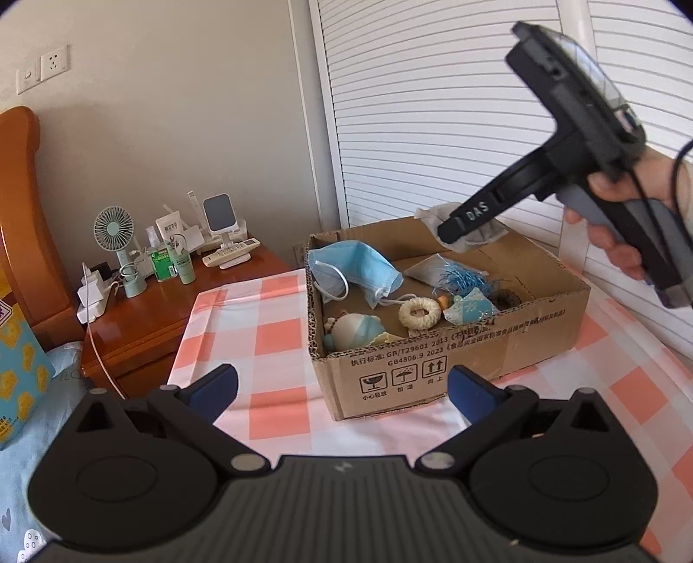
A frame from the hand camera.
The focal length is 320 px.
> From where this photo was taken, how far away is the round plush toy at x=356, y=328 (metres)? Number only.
0.270
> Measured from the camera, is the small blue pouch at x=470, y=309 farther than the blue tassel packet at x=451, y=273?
No
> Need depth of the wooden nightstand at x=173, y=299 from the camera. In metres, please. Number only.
0.605
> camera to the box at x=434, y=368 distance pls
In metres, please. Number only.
0.241
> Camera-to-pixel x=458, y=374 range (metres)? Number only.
0.122
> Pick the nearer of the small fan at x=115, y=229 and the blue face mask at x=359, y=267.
blue face mask
